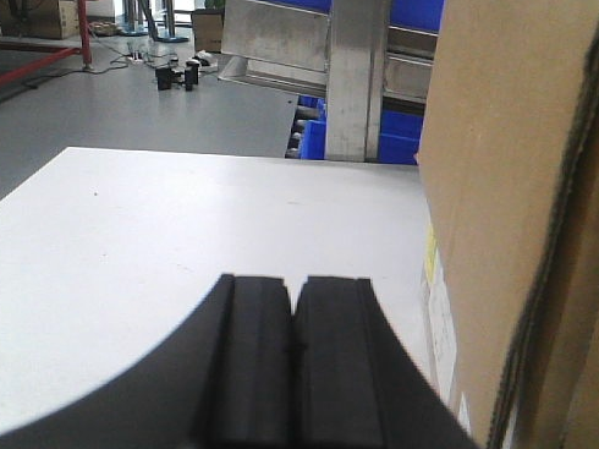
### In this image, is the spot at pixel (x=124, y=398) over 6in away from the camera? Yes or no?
no

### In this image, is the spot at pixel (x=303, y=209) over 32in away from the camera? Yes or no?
no

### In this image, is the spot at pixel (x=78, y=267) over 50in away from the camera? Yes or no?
no

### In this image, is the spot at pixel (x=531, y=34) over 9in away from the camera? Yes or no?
no

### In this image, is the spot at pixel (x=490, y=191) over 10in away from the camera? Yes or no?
no

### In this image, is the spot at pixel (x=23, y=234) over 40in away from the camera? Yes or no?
no

